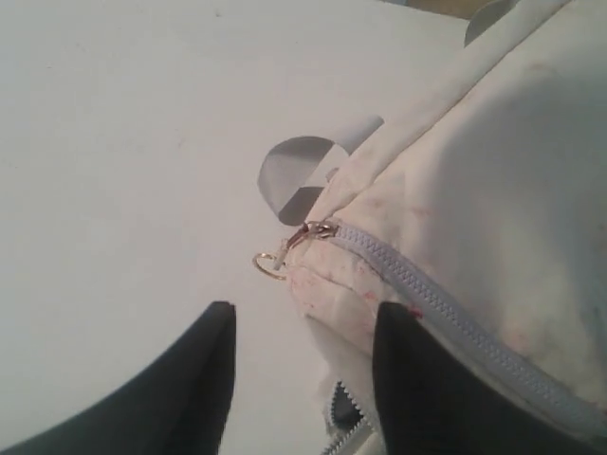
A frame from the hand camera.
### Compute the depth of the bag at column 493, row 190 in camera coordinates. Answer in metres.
0.280 meters

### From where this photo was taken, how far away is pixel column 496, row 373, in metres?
0.237 meters

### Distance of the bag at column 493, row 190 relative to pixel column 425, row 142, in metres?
0.049 meters

